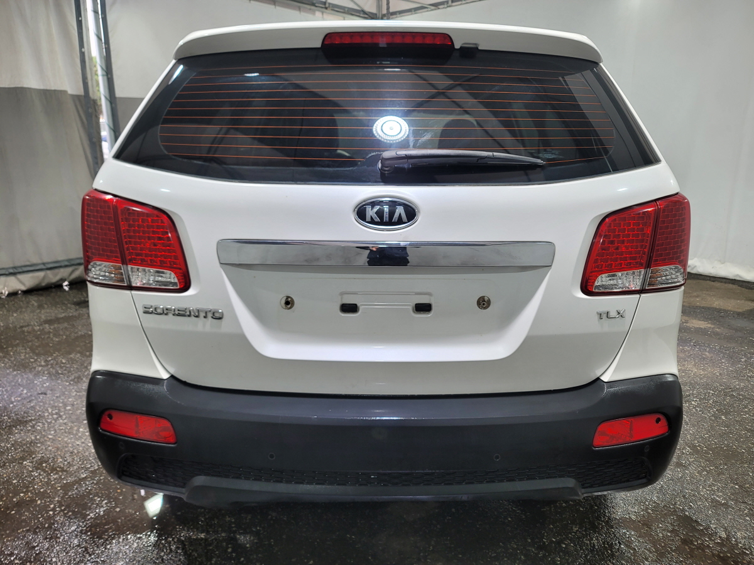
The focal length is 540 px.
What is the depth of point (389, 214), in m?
1.311
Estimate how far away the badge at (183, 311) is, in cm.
143.6
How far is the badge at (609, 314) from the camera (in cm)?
143.7
